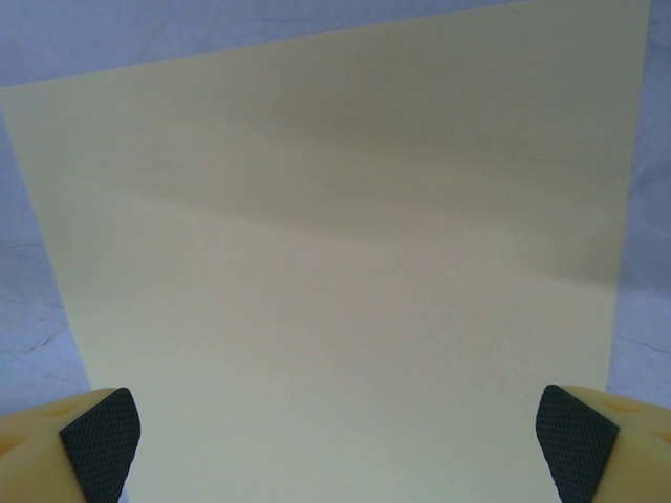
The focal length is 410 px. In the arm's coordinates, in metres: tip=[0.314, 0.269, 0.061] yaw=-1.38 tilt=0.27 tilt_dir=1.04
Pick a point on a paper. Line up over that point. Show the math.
Paper: at (333, 246)
Spot straight below the gripper: (365, 317)
Error right in the image ≈ -0.010 m
Error up in the image ≈ 0.025 m
Image right, in the arm's axes = (cos(yaw), sin(yaw)) = (cos(-1.38), sin(-1.38)) = (0.190, -0.982)
Image up, in the arm's axes = (-sin(yaw), cos(yaw)) = (0.982, 0.190)
Move = error right × image right + error up × image up = -0.010 × (0.190, -0.982) + 0.025 × (0.982, 0.190) = (0.023, 0.015) m
Goal = tip + move = (0.314, 0.269) + (0.023, 0.015) = (0.337, 0.284) m
Length of the move = √(0.023² + 0.015²) = 0.027 m
Lined up already (within 0.02 m)? 0.027 ≥ 0.02, so no
